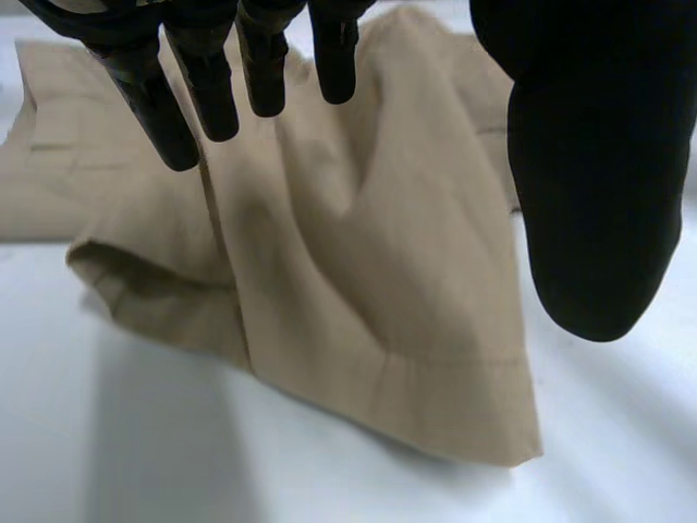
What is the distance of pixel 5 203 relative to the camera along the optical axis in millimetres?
304

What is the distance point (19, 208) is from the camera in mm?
304

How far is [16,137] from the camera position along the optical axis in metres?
0.356

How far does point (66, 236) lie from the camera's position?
0.302m
